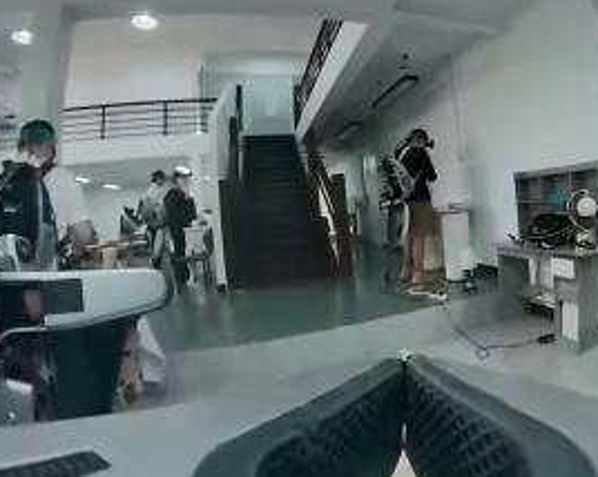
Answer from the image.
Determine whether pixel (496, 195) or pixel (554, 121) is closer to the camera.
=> pixel (554, 121)
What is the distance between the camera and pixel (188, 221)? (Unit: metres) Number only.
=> 4.90
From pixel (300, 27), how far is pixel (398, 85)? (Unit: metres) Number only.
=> 3.00
